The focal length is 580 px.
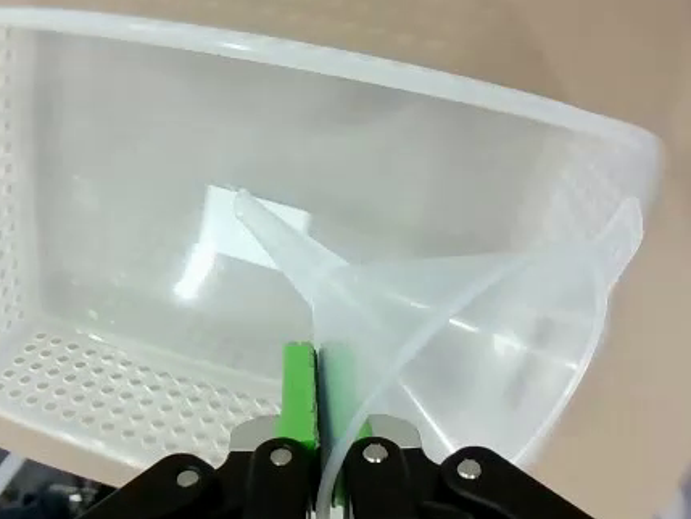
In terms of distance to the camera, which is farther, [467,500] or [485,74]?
[485,74]

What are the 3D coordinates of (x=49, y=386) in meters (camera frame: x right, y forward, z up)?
(-0.165, 0.290, -0.072)

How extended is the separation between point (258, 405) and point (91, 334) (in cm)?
11.5

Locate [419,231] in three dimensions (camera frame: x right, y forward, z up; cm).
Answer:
(3.5, 27.2, 1.3)

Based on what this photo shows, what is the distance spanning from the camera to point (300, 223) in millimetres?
278

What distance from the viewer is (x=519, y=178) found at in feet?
0.83

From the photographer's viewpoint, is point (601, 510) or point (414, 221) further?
point (601, 510)

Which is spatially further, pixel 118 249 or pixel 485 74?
pixel 118 249

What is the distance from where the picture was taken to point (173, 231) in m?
0.29

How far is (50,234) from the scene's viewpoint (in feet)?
1.00

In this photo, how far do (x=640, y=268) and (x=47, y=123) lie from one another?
1.031ft

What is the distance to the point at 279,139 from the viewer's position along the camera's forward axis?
0.855 feet

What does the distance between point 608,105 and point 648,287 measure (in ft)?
0.32

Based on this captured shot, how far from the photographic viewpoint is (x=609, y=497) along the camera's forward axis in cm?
34.5

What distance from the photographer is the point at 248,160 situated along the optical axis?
0.877 feet

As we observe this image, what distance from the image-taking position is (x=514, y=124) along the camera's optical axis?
0.24 metres

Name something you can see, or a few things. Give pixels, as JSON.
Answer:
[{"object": "clear funnel", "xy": [488, 311]}]

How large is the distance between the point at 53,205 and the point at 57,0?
4.50 inches
